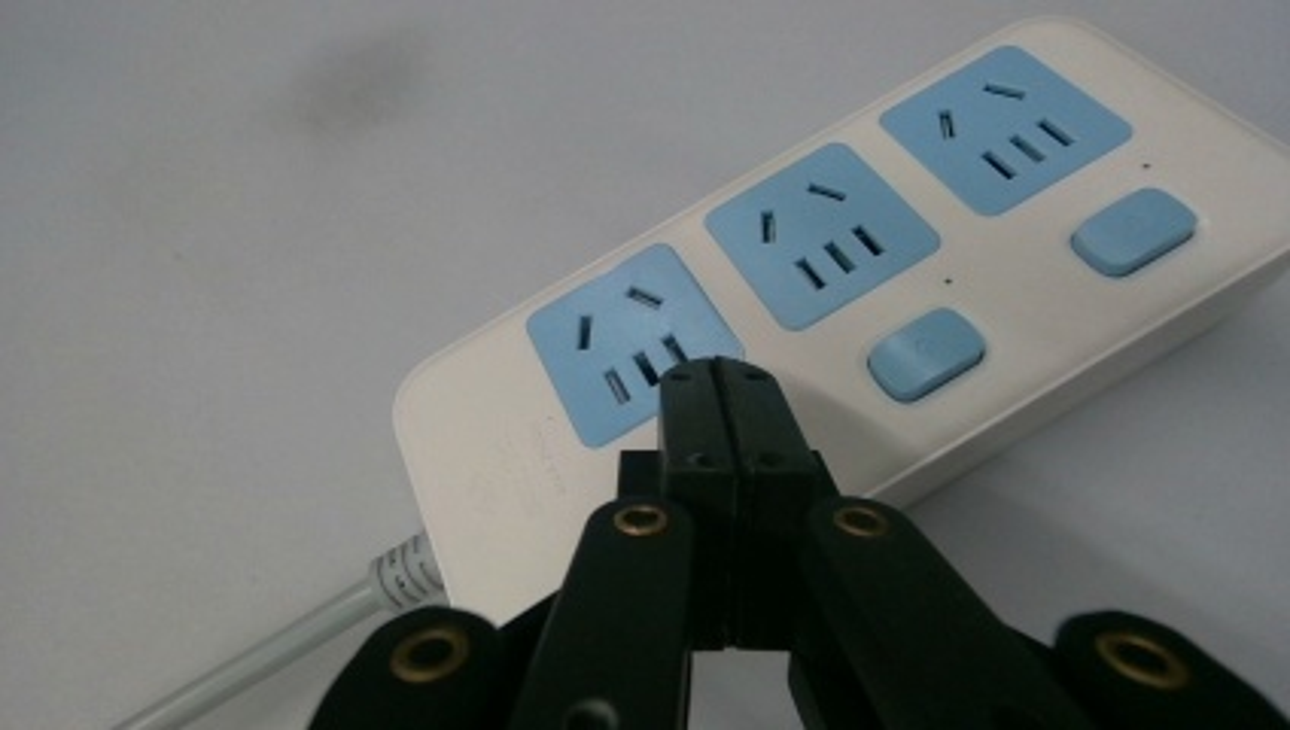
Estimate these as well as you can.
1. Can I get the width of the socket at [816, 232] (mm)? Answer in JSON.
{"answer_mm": 33}
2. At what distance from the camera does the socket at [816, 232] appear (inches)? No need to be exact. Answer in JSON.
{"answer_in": 5}
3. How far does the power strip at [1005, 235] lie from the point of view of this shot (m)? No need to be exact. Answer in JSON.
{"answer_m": 0.12}
